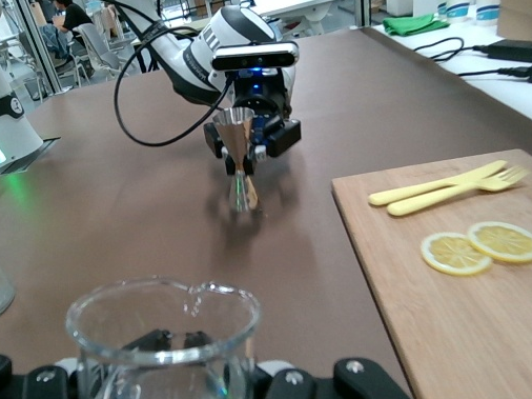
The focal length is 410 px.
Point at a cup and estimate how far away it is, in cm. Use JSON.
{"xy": [166, 355], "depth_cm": 12.4}
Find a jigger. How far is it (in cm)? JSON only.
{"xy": [231, 121], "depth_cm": 43.3}
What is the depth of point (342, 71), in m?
1.016
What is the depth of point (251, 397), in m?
0.131
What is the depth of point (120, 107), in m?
1.188
